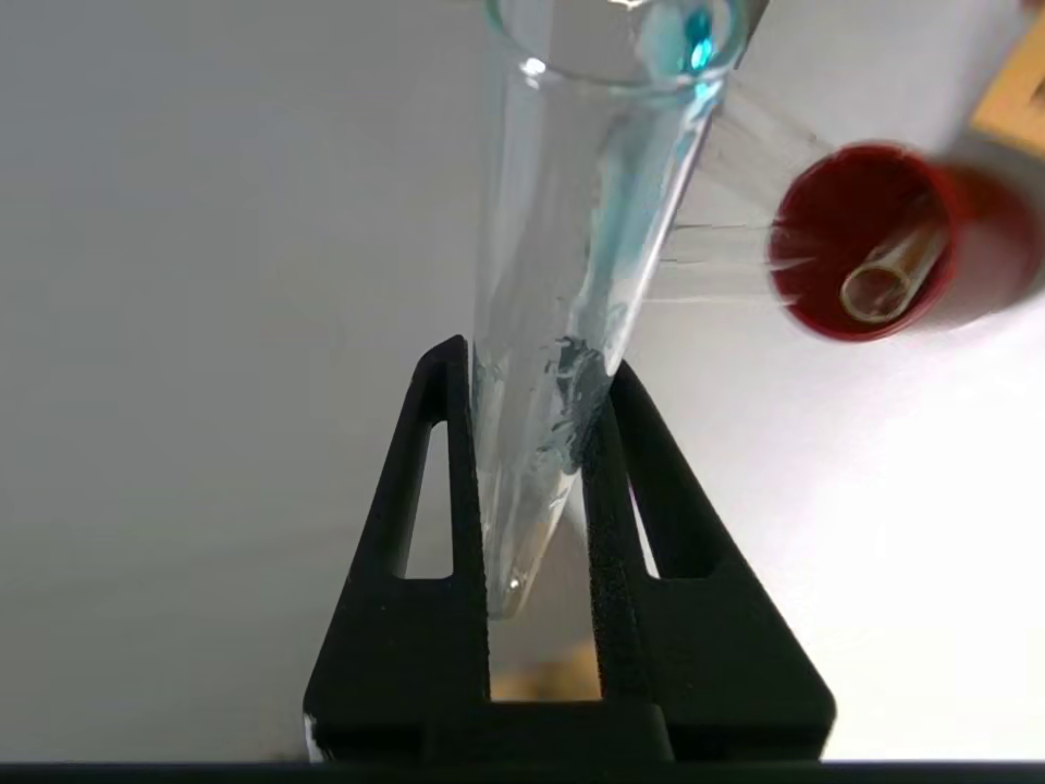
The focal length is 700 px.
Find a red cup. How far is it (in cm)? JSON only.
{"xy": [852, 197], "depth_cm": 31.4}
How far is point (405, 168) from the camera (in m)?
0.390
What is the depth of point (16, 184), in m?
0.314
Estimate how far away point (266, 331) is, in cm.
41.9
